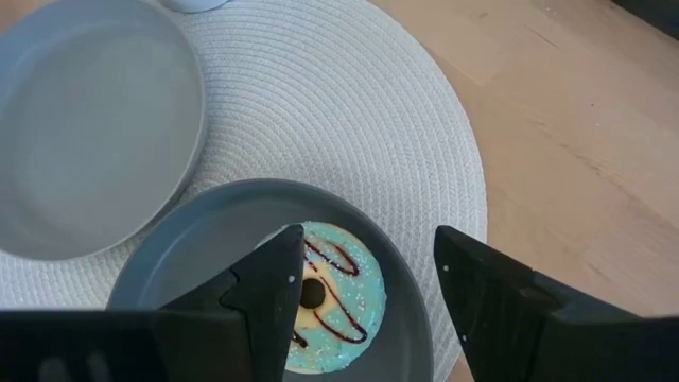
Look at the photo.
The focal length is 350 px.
Q1. What is the separation between the fingertips and the dark grey plate at [191, 277]? Measure in centimeters. Format: JSON
A1. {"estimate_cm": 16.0}

Q2. pointing at the pale blue-green donut at [329, 297]: required horizontal and vertical move
Measure in centimeters. Format: JSON Count left and up as positive.
A2. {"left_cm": 1.5, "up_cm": -6.1}

Q3. Report the distance the pale blue-green donut at [329, 297] lies ahead of the fingertips along the gripper's heading. Measure in centimeters. Format: JSON
A3. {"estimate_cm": 5.6}

